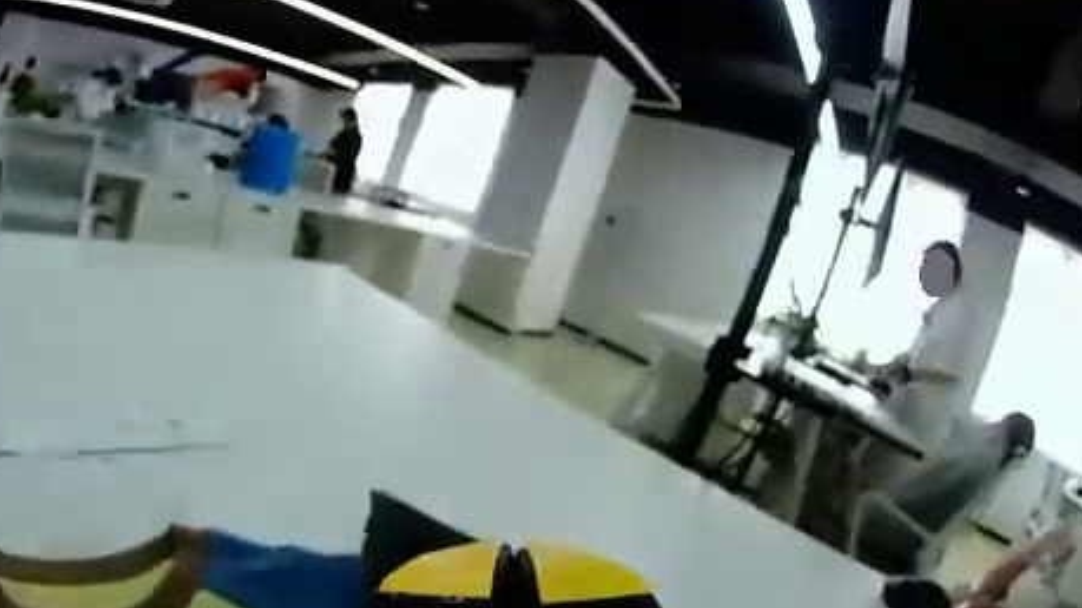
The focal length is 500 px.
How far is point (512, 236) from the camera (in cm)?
434.5
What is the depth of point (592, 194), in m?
4.555
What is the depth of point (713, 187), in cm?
444.9
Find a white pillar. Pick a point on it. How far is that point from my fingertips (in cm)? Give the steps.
Where the fingertips would meet: at (502, 524), depth ≈ 12.4 cm
White pillar: at (569, 119), depth ≈ 407.2 cm
Forward = object depth - fingertip depth = 407.2 - 12.4 = 394.8 cm
Right of the fingertips ≈ 49.8 cm
Down from the fingertips ≈ -189.9 cm
Total distance = √(forward² + right² + down²) = √(394.8² + 49.8² + (-189.9)²) = 440.9 cm
